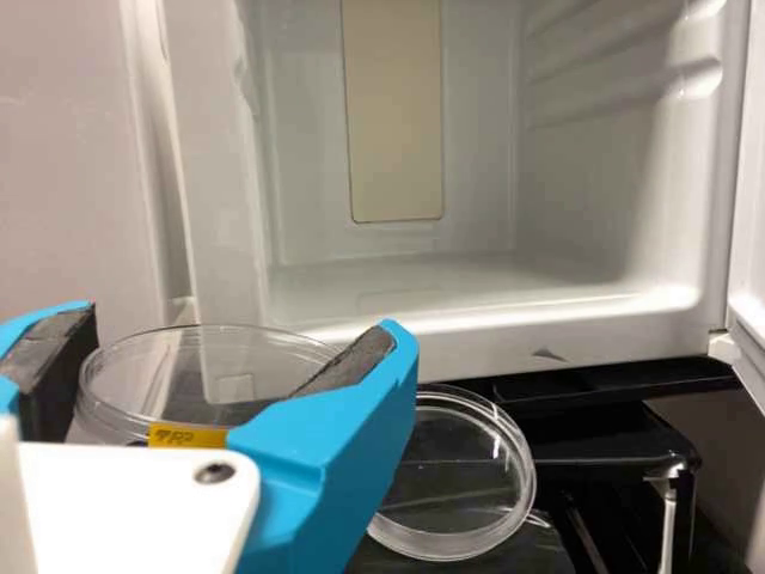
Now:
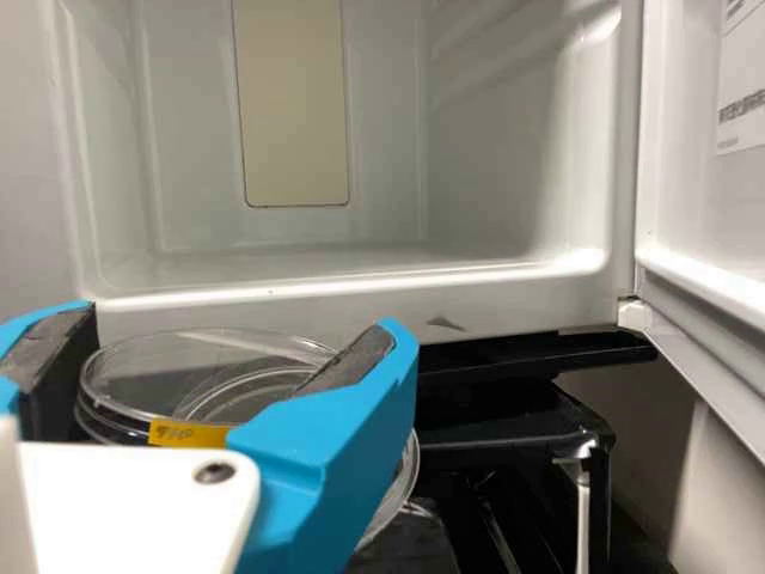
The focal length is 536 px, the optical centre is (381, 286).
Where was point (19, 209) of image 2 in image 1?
[217, 265]
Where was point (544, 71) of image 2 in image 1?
[643, 114]
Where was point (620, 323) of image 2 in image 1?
[710, 353]
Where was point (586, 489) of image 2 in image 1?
[672, 503]
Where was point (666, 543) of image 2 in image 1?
[744, 551]
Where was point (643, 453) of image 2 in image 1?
[726, 468]
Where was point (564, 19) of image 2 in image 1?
[665, 70]
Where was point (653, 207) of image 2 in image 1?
[746, 259]
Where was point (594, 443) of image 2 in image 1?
[682, 465]
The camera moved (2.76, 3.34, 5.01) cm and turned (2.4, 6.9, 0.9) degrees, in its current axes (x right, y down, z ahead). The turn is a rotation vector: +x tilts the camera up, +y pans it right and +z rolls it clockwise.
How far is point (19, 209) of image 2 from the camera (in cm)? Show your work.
Match in image 1: (217, 265)
Lens distortion: small
Without the rotation = (217, 265) rotated by (-2.4, -6.9, -0.9) degrees = (143, 290)
Disparity in x = 143 - 19 = 124 px
Pixels from centre = 143 - 381 = -238 px
Depth = (focal length * move right - pixels from centre * move ahead) / disparity = (536 * 2.76 - (-238) * 5.01) / 124 = (1479.36 - (-1192.38)) / 124 = 2671.74 / 124 = 21.5 cm
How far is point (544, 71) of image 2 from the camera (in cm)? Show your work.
Match in image 1: (643, 114)
Lens distortion: small
Without the rotation = (643, 114) rotated by (-2.4, -6.9, -0.9) degrees = (562, 143)
Disparity in y = 143 - 71 = 72 px
Pixels from centre = 143 - 286 = -143 px
Depth = (focal length * move down - pixels from centre * move ahead) / disparity = (536 * 3.34 - (-143) * 5.01) / 72 = (1790.24 - (-716.43)) / 72 = 2506.67 / 72 = 34.8 cm
